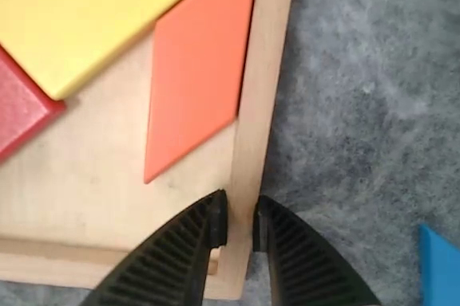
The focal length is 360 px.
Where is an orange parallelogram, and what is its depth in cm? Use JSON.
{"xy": [200, 76], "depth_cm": 10.5}
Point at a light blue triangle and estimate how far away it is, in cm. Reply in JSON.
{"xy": [448, 279], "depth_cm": 13.1}
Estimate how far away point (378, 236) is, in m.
0.132
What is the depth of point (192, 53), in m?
0.103
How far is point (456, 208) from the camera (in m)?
0.130
